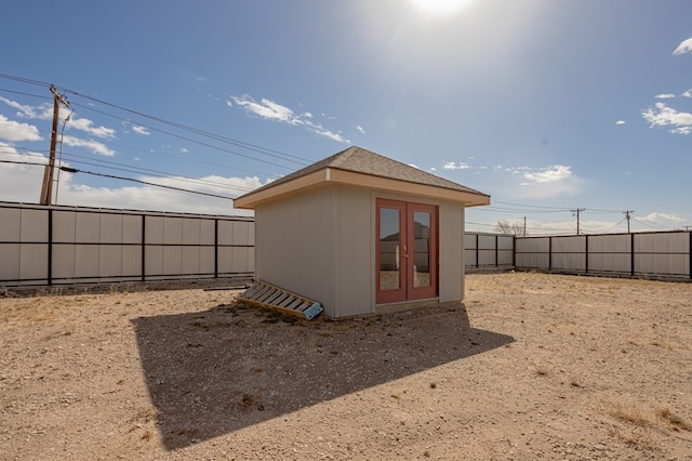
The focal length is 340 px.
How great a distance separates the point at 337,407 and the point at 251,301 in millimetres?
5516

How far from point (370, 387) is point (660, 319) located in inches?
282

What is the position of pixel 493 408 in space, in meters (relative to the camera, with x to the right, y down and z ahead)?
(1.36, 1.64, 3.14)

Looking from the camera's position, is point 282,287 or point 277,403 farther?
point 282,287

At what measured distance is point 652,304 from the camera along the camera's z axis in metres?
8.88

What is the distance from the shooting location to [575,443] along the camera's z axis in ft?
8.46

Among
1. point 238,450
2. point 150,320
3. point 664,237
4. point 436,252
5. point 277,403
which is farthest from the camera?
point 664,237

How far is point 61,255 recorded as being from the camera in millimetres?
11094

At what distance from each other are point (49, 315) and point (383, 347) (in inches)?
265

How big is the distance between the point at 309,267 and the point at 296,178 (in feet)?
6.21

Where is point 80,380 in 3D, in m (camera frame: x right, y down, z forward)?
(-2.87, 1.62, 3.68)

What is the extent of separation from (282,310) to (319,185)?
2707 millimetres

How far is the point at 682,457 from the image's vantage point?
2.38 m

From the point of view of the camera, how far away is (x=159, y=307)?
25.7 ft

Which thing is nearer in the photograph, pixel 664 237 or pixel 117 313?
pixel 117 313

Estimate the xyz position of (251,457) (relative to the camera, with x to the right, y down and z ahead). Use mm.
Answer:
(-661, 1583, 2383)

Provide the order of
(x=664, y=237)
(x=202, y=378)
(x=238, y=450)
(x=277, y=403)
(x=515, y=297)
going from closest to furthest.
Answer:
(x=238, y=450) → (x=277, y=403) → (x=202, y=378) → (x=515, y=297) → (x=664, y=237)

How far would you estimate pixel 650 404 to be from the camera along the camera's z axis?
10.6 feet

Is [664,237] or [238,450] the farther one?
[664,237]

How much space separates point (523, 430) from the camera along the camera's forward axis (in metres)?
2.77

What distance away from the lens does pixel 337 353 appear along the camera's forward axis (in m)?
4.66

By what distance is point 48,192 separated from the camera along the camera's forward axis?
14336mm

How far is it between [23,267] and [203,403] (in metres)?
11.3
